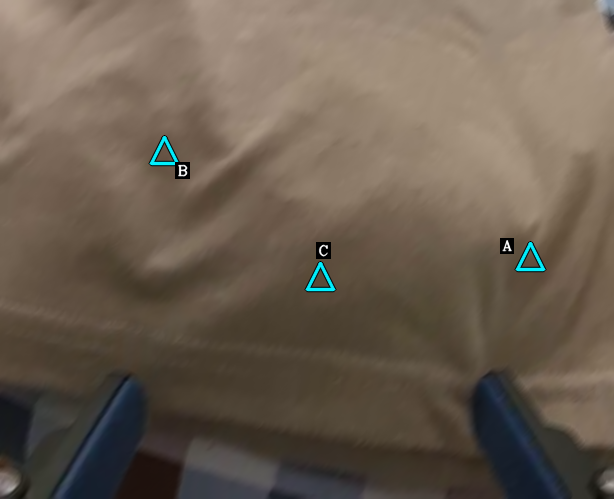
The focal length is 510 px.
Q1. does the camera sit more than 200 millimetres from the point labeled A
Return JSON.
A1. {"value": false}

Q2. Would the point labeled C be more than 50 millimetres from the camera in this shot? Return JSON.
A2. {"value": true}

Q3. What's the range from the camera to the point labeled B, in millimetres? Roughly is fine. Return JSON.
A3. {"value_mm": 127}

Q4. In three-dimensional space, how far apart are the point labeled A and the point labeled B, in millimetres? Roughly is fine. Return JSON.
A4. {"value_mm": 100}

